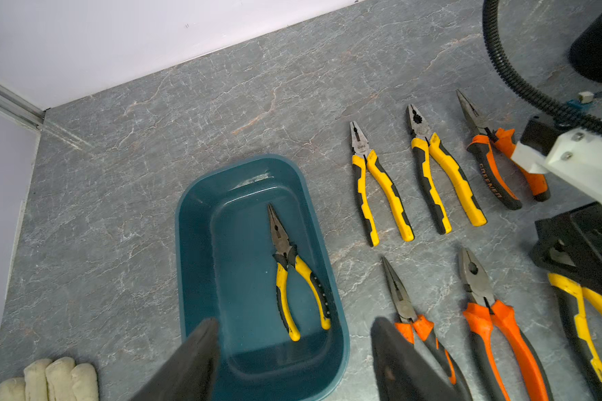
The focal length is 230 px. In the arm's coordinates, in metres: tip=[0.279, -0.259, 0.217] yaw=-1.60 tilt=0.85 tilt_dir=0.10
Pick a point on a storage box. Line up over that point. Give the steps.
Storage box: at (193, 255)
Going straight down, the gripper lands at: (312, 308)
Offset right in the picture: about -0.143 m
Offset up in the picture: about 0.057 m
Picture right, in the arm's axes = (cos(yaw), sin(yaw)) = (cos(-1.60), sin(-1.60)) = (-0.029, -1.000)
Picture up, in the arm's axes = (-sin(yaw), cos(yaw)) = (1.000, -0.029)
Move = offset right * picture right + offset up * picture up = -0.143 * (-0.029, -1.000) + 0.057 * (1.000, -0.029) = (0.061, 0.141) m
Goal = tip + move = (0.279, -0.259) + (0.061, 0.141) = (0.340, -0.118) m
Length of the move = sqrt(0.061^2 + 0.141^2) = 0.154 m
Lined up before moving (within 0.02 m)? 0.154 >= 0.02, so no
